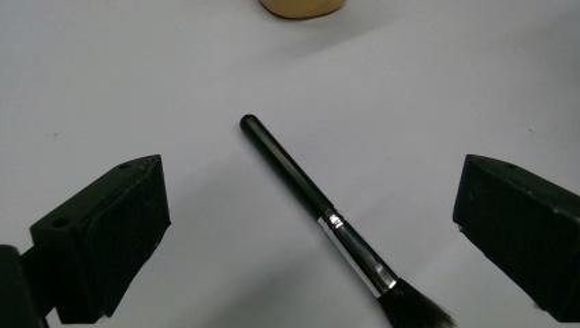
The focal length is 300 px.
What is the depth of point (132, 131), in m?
0.167
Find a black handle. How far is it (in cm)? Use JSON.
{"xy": [315, 201], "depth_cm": 15.4}
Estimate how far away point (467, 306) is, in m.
0.147
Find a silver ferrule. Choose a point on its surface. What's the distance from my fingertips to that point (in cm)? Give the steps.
Where the fingertips would meet: pixel (316, 181), depth ≈ 11.2 cm
Silver ferrule: pixel (379, 278), depth ≈ 13.8 cm
Forward = object depth - fingertip depth = 13.8 - 11.2 = 2.6 cm
Right of the fingertips ≈ 3.2 cm
Down from the fingertips ≈ 4.7 cm
Straight-line distance = √(forward² + right² + down²) = √(2.6² + 3.2² + 4.7²) = 6.3 cm
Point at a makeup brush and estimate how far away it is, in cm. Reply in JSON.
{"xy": [412, 310], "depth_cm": 13.1}
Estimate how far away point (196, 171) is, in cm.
16.1
